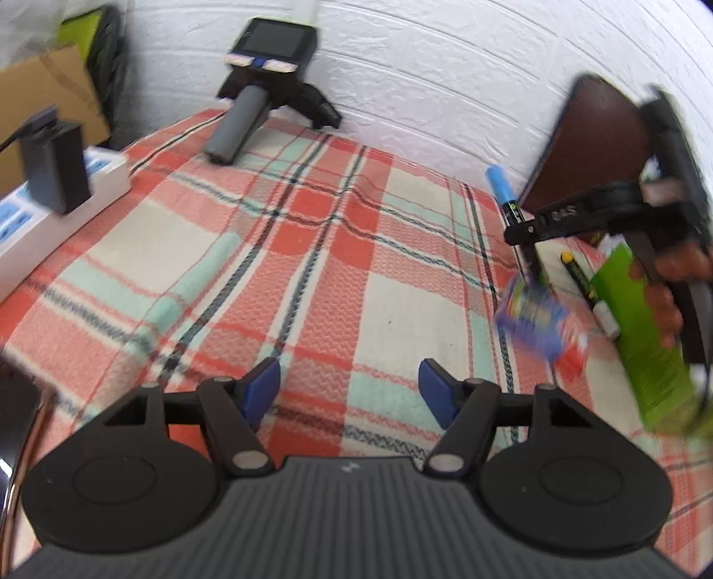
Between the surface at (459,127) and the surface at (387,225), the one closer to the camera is the surface at (387,225).
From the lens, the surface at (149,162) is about 259 millimetres away.
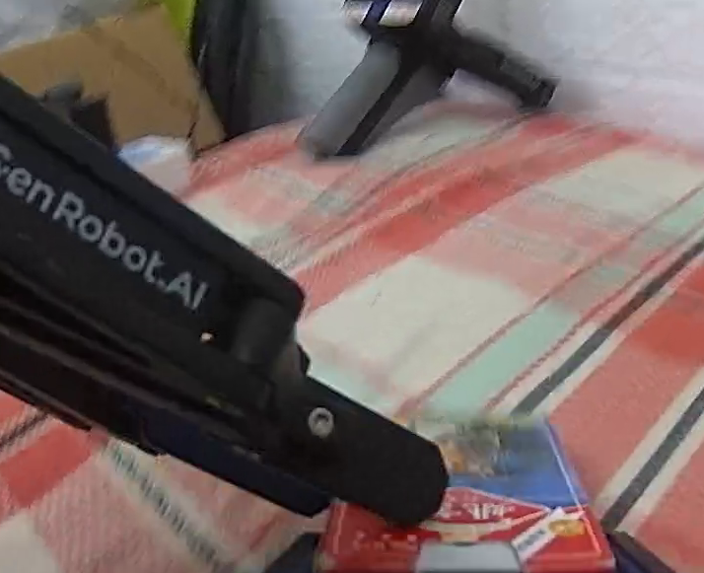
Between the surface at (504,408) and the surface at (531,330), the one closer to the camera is the surface at (504,408).
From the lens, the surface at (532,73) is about 522 millimetres away.
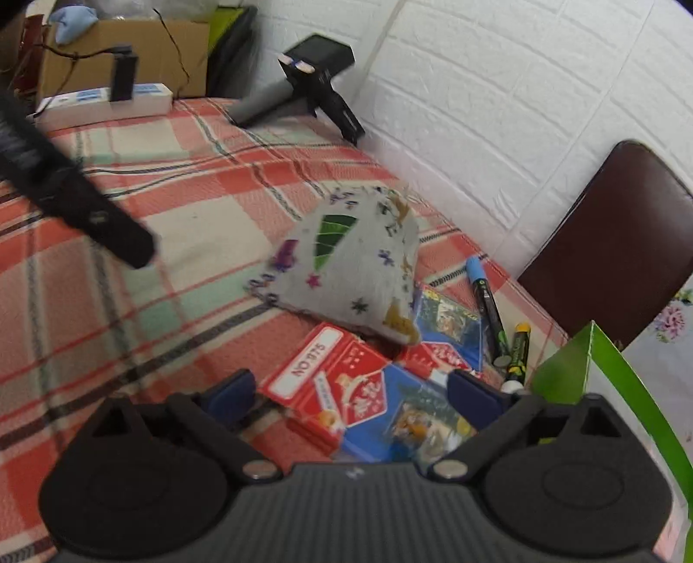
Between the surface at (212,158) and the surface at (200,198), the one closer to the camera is the surface at (200,198).
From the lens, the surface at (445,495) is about 49 millimetres away.
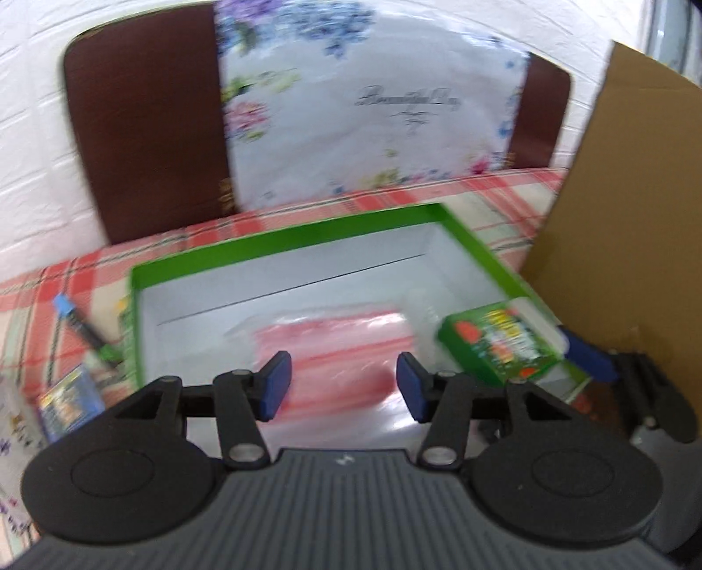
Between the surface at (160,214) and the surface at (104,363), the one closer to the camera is the surface at (104,363).
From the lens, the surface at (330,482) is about 53 millimetres away.
